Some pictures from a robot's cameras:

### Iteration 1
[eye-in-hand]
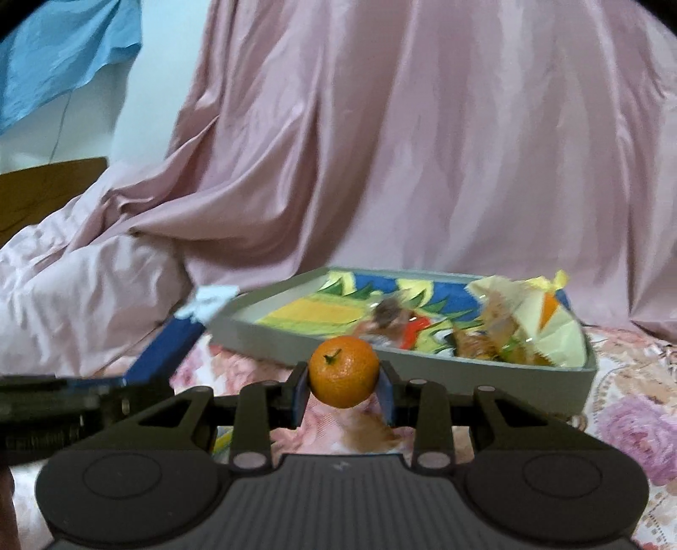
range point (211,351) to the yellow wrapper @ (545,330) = 33.3cm
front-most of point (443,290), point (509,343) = Point (509,343)

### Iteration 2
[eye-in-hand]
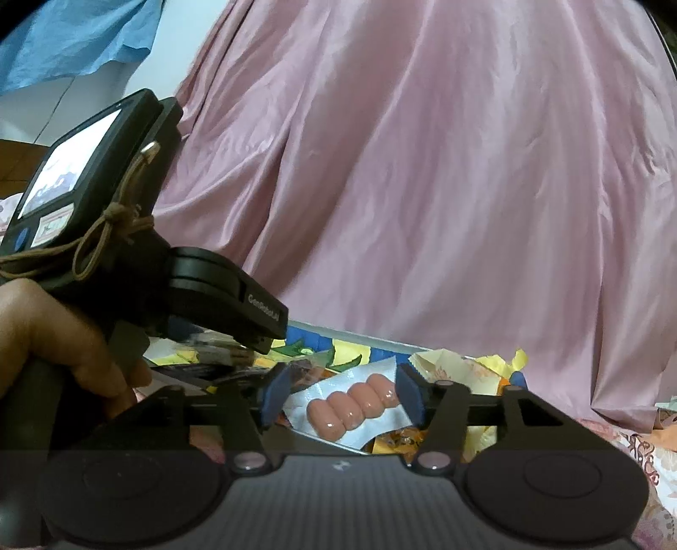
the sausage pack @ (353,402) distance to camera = 19.2cm
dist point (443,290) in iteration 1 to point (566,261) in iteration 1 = 24.0cm
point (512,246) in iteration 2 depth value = 39.7cm
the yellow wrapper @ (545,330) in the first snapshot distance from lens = 17.3cm
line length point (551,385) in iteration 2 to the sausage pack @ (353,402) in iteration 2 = 40.1cm
